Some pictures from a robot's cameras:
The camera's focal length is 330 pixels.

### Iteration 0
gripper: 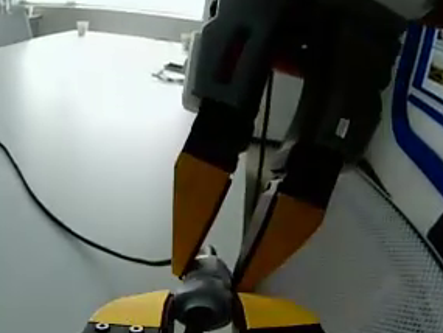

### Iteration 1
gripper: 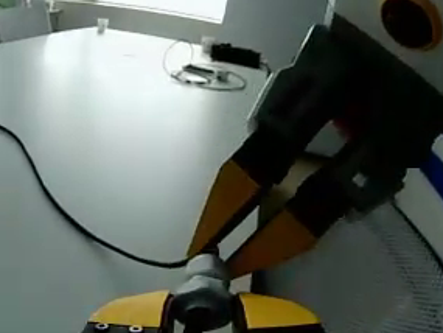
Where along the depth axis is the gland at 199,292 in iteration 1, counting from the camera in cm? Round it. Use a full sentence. The camera sees the gland at 199,292 in iteration 1 at a depth of 12cm.
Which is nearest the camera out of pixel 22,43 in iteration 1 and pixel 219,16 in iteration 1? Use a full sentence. For pixel 22,43 in iteration 1 versus pixel 219,16 in iteration 1, closer to the camera is pixel 22,43 in iteration 1.
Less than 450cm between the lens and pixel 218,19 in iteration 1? Yes.
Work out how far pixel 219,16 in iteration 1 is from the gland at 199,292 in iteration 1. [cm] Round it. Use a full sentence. A string stretched from pixel 219,16 in iteration 1 to the gland at 199,292 in iteration 1 would measure 251cm.
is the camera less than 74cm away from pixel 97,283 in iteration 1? Yes.
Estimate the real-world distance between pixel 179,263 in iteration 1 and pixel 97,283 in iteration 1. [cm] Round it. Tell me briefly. Straight-line distance, pixel 179,263 in iteration 1 to pixel 97,283 in iteration 1: 10cm.
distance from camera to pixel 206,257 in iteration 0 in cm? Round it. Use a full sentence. Pixel 206,257 in iteration 0 has a depth from the camera of 14cm.
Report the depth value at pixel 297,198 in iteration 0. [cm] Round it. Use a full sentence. From the lens, pixel 297,198 in iteration 0 is about 12cm away.
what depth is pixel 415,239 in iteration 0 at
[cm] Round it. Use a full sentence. The distance between the lens and pixel 415,239 in iteration 0 is 21cm.
